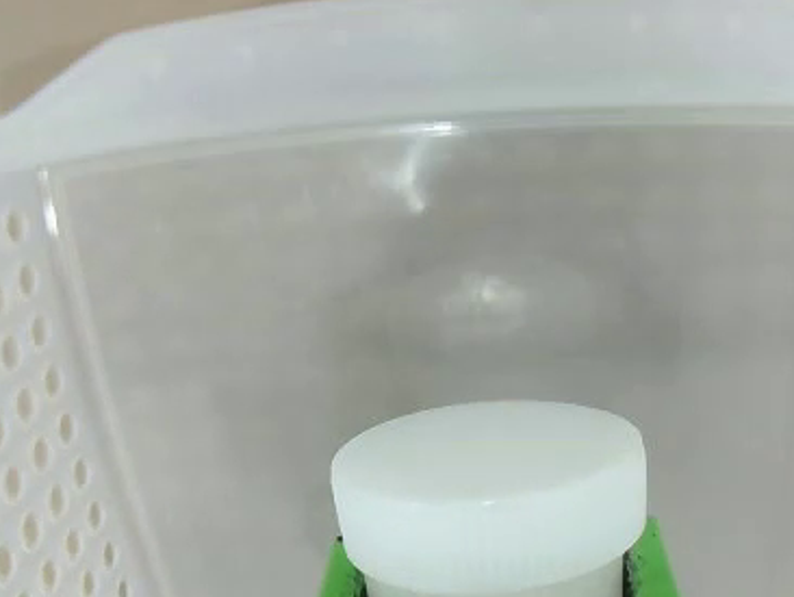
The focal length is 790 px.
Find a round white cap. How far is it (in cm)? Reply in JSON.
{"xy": [482, 498], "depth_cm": 11.8}
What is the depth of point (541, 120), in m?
0.14
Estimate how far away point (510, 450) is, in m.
0.13
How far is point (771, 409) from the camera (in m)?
0.17
